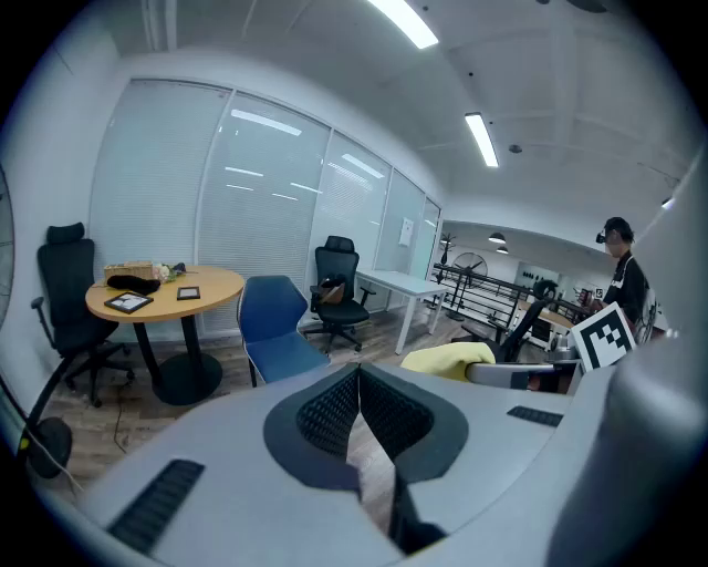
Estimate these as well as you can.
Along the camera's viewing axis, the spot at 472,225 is 3.25 m out.
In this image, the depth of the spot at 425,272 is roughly 3.81 m.
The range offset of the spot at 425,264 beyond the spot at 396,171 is 1.42 m.
